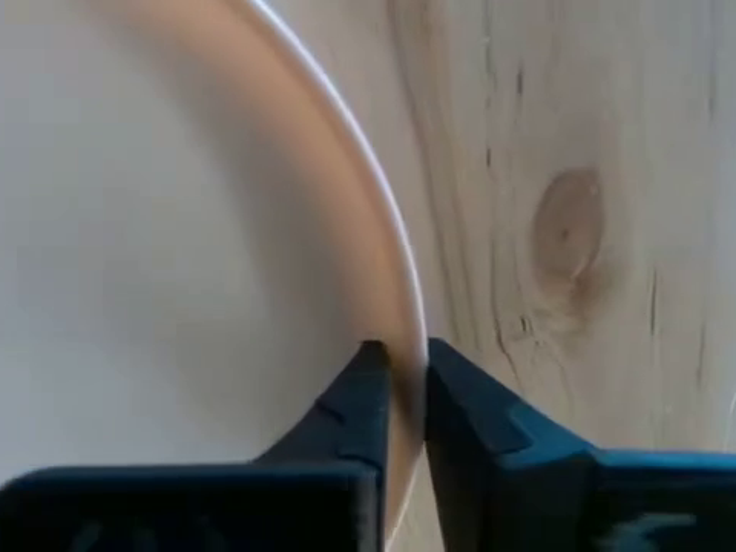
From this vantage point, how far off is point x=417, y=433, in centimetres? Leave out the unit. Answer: 9.6
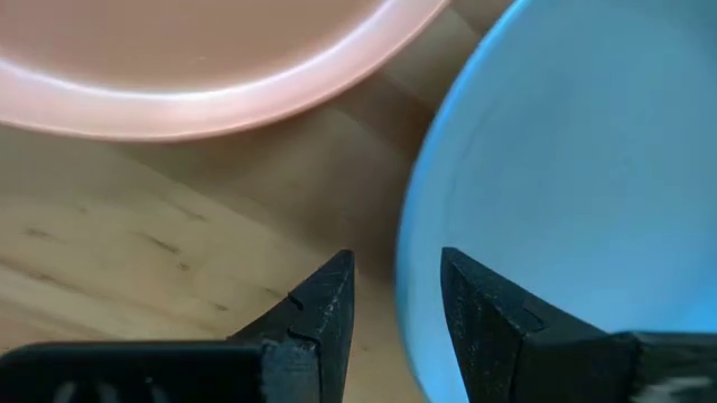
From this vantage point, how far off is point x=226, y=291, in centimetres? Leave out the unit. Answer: 12.4
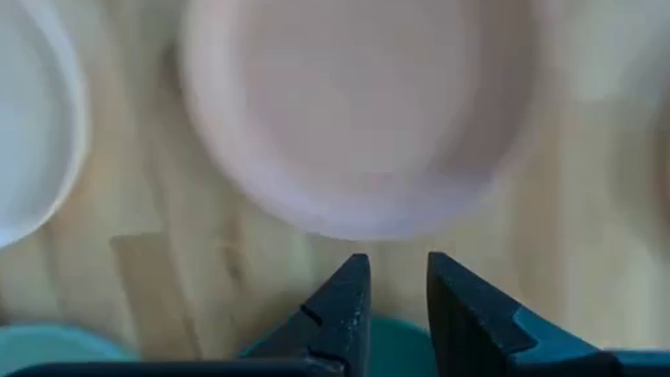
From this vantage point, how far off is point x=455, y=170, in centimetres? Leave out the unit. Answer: 26.4
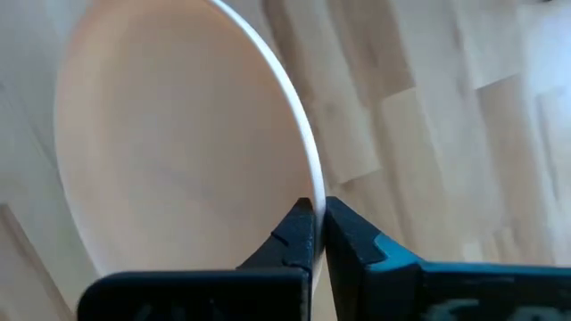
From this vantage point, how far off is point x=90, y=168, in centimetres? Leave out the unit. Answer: 16.1
